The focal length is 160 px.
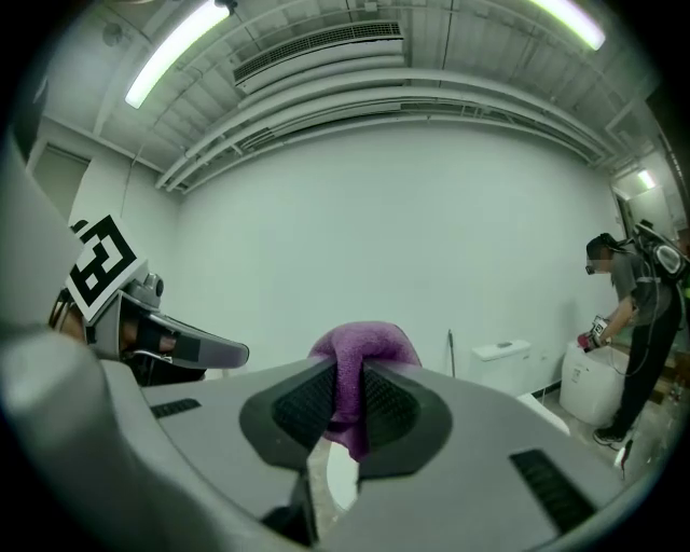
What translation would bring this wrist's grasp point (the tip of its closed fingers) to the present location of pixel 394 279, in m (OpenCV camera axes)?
(0.348, -0.025, 1.008)

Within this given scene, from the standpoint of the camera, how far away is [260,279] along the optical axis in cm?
136.0

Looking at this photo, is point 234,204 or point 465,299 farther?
point 234,204

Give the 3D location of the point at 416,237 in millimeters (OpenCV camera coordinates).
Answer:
(510, -273, 1096)

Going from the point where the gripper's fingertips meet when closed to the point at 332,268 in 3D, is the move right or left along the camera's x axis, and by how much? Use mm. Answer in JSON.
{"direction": "left", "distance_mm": 90}

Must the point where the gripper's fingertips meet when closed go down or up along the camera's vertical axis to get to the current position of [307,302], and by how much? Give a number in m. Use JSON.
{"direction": "down", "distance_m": 0.156}

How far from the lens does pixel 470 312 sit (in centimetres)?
96.5

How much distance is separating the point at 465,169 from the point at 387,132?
0.772 metres

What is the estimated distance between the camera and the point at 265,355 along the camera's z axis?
1.290m

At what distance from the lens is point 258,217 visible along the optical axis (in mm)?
1426

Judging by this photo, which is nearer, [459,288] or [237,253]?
[459,288]

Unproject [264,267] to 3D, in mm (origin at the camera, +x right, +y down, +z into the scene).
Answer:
(-718, -70, 1360)

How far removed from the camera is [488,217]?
0.967 meters

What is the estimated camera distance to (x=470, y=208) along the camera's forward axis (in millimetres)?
1008

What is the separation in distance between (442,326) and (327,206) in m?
1.261

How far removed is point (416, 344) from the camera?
3.406 ft

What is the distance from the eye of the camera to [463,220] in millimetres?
1019

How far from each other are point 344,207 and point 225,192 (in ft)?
5.138

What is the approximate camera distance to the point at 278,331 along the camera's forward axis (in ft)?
4.203

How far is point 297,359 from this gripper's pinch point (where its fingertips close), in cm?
134.7

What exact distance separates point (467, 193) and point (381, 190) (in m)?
0.692

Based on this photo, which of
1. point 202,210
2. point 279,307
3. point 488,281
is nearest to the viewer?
point 488,281

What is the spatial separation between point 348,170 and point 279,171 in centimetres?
72.7

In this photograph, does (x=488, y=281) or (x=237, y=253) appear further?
(x=237, y=253)

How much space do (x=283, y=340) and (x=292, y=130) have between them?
2.046 m

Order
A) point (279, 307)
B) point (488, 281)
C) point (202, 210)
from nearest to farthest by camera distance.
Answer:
point (488, 281) → point (279, 307) → point (202, 210)

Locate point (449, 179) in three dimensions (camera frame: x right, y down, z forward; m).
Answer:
(0.824, -0.767, 1.056)
